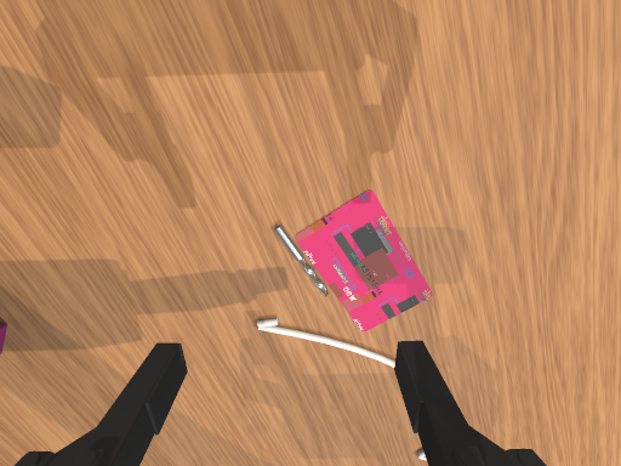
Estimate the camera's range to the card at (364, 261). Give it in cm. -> 18.7 centimeters.
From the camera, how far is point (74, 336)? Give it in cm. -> 20.4 centimeters.
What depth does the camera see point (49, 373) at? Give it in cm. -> 21.5 centimeters.
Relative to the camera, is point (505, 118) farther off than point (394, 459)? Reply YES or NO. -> NO.
